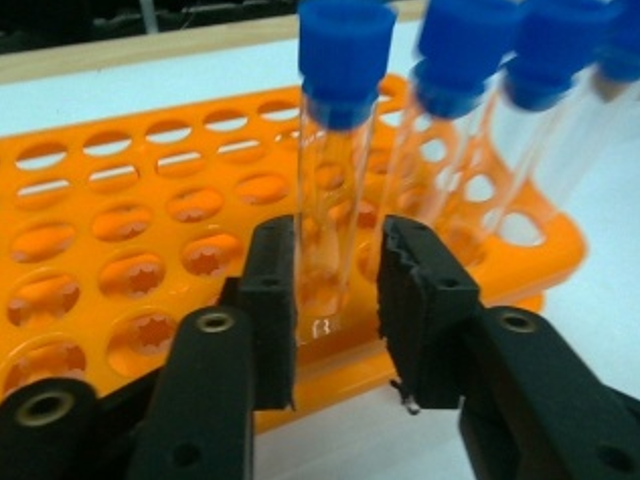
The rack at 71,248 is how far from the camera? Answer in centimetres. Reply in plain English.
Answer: In this image, the depth of the rack at 71,248 is roughly 12.2 cm.
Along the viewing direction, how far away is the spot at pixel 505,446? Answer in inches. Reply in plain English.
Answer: The spot at pixel 505,446 is at a depth of 2.6 in.
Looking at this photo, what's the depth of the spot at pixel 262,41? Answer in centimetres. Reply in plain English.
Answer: From where the picture was taken, the spot at pixel 262,41 is about 38.4 cm away.
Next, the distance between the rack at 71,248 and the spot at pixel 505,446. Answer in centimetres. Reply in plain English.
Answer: The distance separating the rack at 71,248 and the spot at pixel 505,446 is roughly 11.7 cm.
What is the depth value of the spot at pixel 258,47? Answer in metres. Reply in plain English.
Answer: The distance between the lens and the spot at pixel 258,47 is 0.329 m.
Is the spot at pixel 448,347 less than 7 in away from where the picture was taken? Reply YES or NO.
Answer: YES
